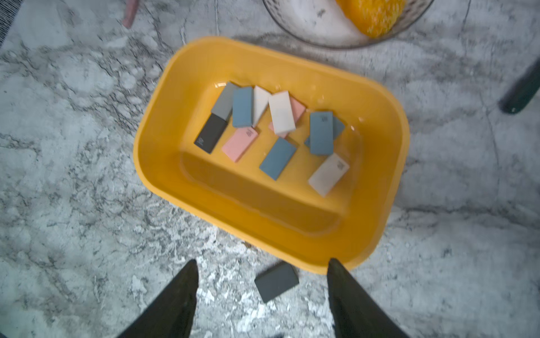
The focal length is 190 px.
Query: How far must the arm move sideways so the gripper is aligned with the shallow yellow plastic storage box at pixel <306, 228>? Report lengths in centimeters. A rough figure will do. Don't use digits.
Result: Right five centimetres
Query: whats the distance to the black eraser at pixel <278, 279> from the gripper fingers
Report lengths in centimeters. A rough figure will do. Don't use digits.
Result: Thirteen centimetres
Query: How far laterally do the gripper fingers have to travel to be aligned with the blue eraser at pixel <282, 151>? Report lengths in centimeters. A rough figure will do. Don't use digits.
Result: Right two centimetres
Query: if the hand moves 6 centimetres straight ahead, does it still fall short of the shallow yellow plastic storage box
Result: Yes
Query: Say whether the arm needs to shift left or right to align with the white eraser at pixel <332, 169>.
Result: Right
